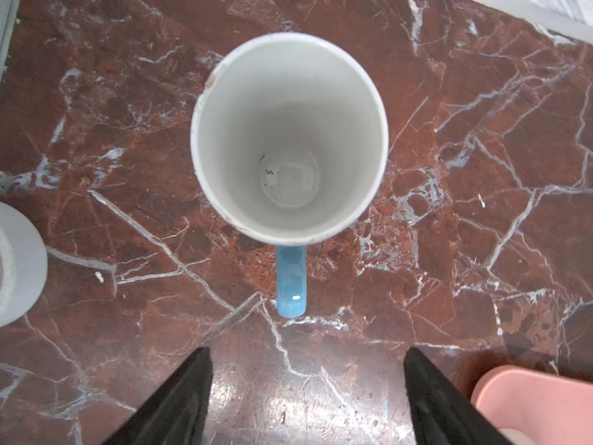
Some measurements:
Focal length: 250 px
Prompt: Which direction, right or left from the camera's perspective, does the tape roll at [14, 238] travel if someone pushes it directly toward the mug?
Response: Right.

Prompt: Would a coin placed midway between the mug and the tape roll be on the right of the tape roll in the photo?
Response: Yes.

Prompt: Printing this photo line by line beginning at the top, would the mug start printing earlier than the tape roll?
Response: Yes.

